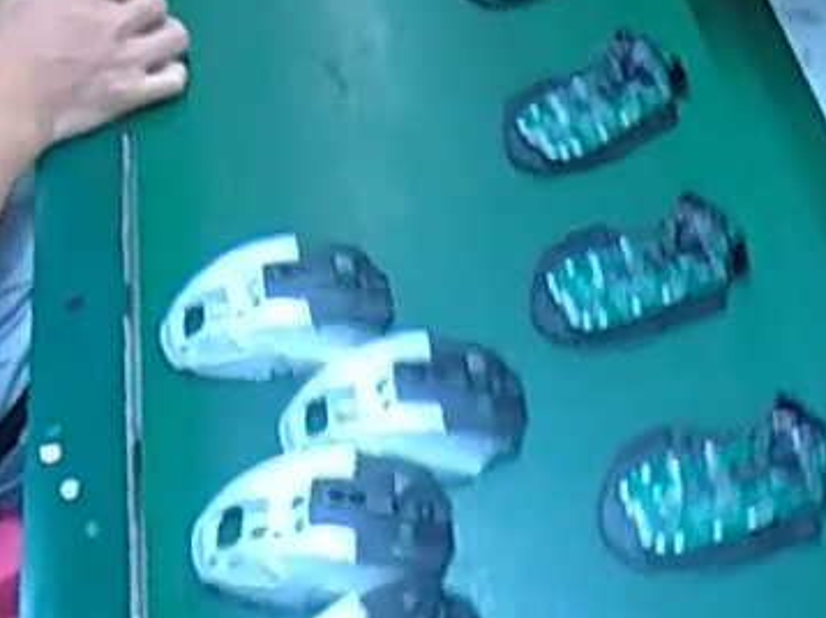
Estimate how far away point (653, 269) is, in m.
0.670
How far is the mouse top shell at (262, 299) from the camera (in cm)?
66.4
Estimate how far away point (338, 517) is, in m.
0.568
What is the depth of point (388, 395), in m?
0.606
